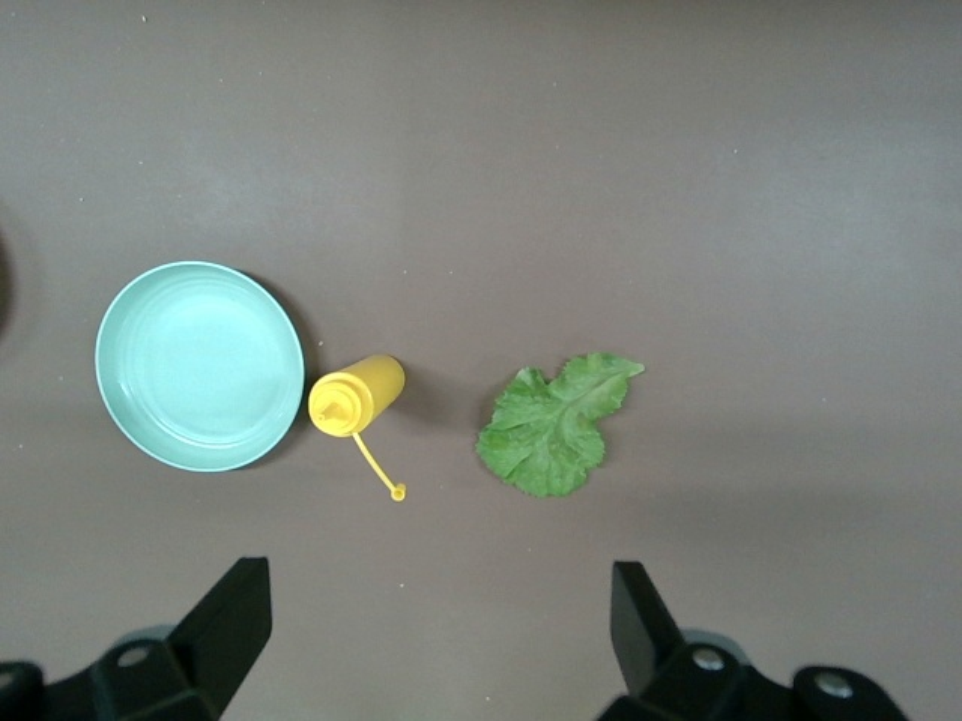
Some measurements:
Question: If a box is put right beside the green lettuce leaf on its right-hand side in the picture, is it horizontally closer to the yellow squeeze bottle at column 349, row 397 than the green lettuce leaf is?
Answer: no

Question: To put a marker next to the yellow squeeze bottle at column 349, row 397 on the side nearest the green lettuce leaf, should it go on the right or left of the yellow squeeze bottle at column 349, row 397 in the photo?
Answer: right

